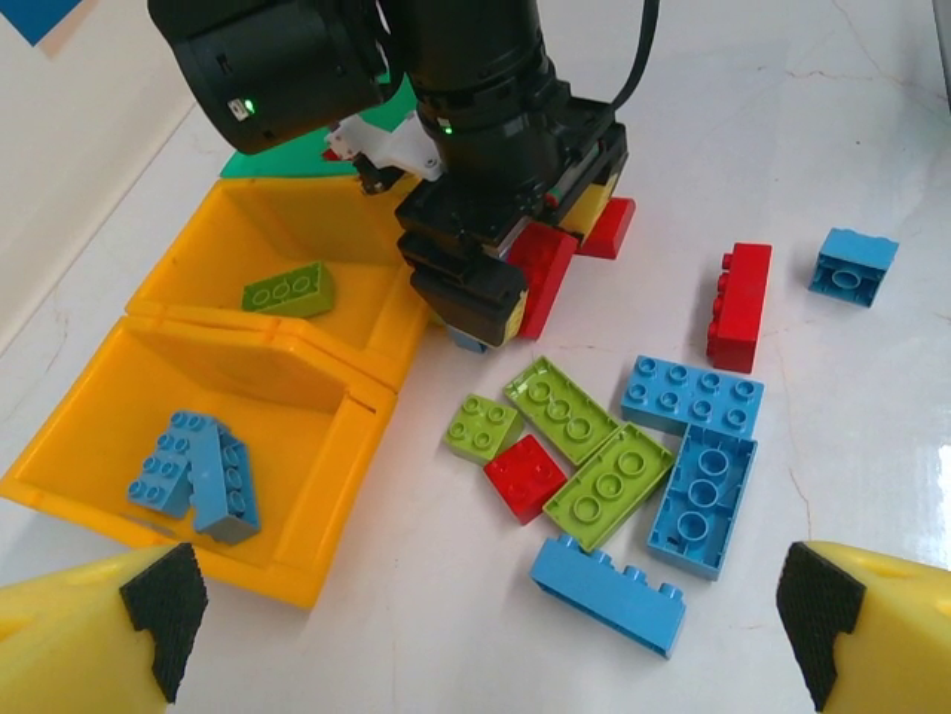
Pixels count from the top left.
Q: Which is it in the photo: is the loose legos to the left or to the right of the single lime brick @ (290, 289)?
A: right
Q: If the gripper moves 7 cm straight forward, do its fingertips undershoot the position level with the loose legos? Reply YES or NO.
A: YES.
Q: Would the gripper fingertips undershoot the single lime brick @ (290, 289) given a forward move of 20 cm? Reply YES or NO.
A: YES.
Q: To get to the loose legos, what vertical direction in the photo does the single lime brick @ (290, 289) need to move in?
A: down
